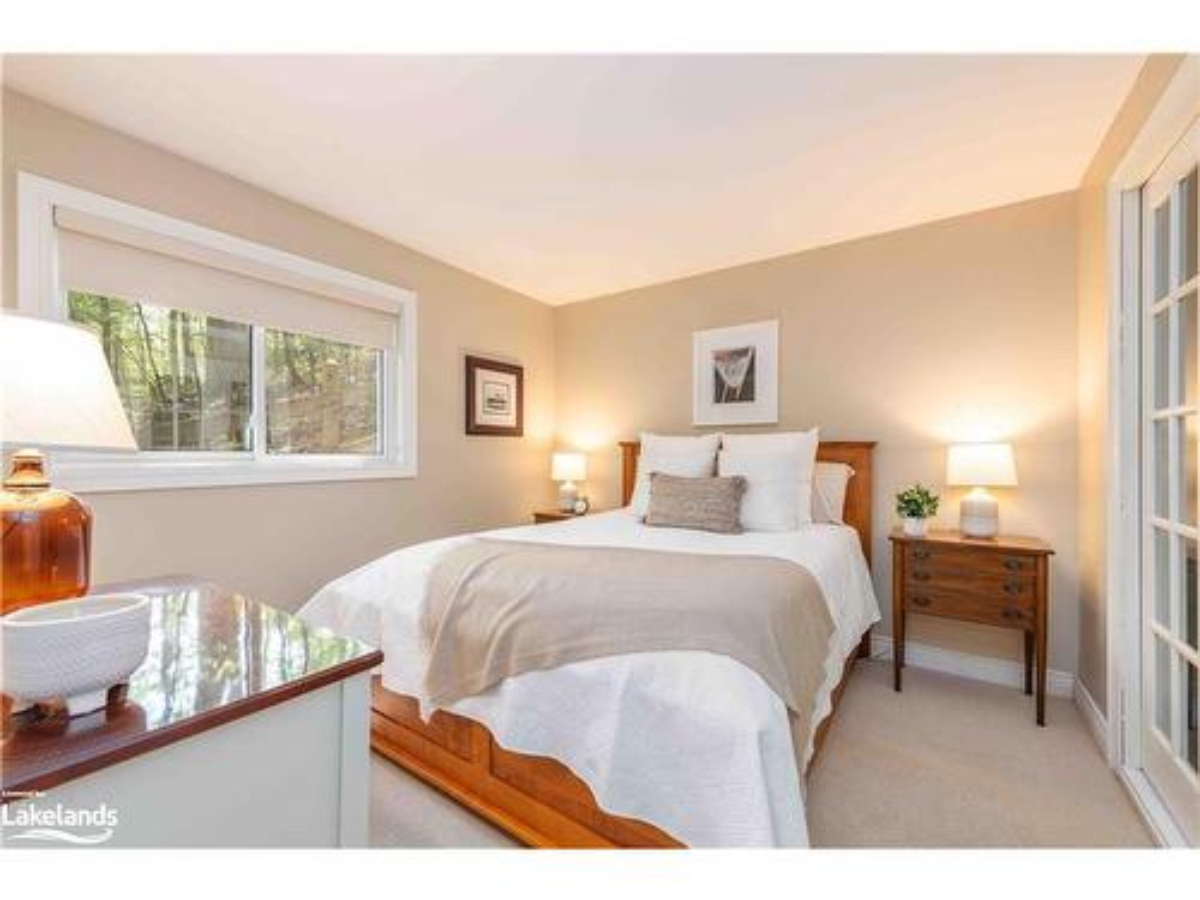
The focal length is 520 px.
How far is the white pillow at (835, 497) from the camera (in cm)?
286.7
